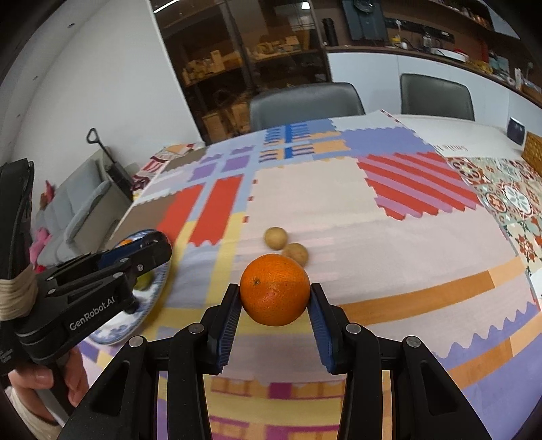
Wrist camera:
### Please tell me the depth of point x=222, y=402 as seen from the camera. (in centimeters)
13.5 centimeters

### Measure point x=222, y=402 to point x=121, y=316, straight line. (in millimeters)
188 millimeters

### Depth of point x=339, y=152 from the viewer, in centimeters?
37.6 centimeters

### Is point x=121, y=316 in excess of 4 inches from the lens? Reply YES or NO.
YES

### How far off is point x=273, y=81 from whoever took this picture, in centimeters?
99.5 centimeters

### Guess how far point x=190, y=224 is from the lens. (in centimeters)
32.6 centimeters

